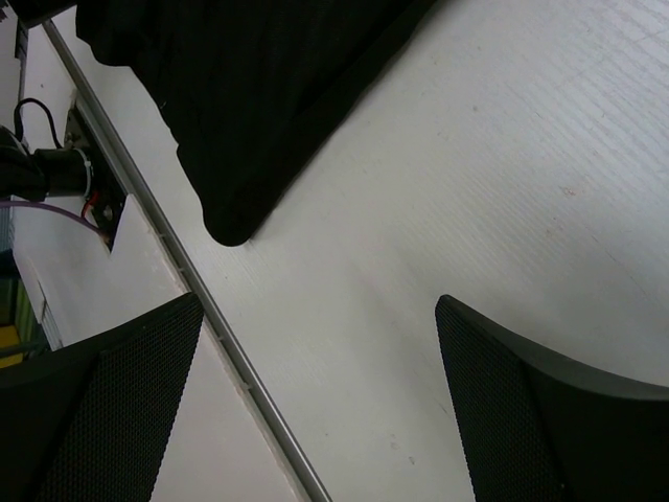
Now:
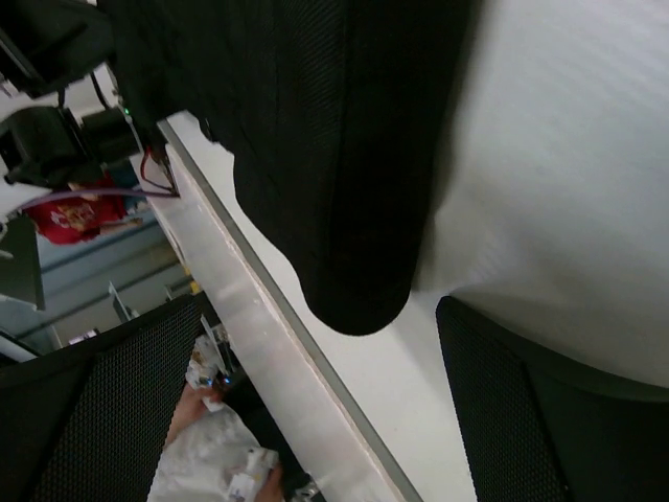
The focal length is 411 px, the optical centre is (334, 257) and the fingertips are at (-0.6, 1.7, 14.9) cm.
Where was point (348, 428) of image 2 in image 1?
[263, 439]
